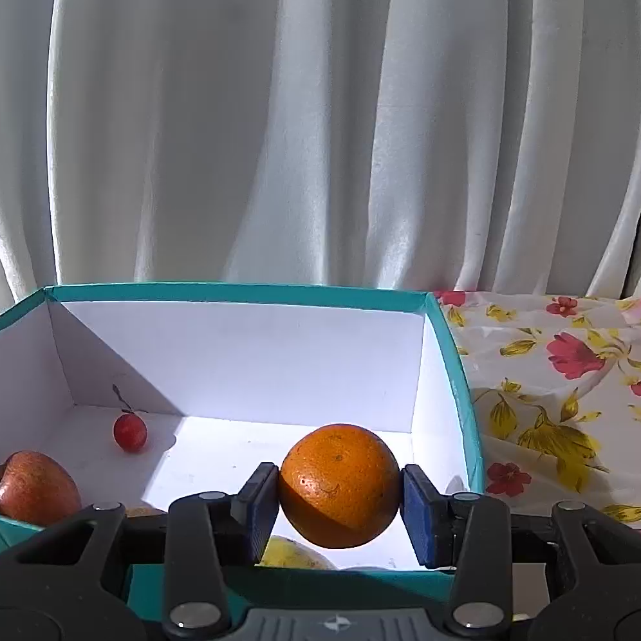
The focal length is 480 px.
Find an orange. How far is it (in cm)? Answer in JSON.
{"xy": [339, 485], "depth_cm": 12.0}
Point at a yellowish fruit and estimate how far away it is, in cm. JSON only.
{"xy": [293, 553], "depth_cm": 19.0}
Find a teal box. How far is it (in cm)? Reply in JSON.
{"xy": [444, 342], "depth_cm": 24.9}
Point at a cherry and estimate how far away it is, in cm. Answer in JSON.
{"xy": [130, 432], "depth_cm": 31.4}
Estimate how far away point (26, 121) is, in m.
0.39
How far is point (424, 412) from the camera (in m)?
0.30
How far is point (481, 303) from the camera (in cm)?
54.3
